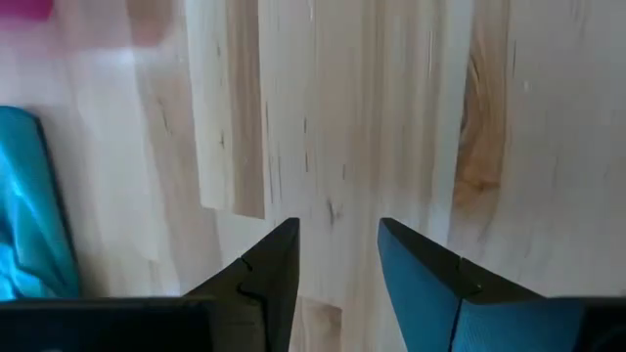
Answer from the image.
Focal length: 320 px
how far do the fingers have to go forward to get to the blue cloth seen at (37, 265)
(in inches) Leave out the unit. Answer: 4.2
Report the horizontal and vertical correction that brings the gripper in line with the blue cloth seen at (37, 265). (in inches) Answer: left: 8.9 / down: 3.5
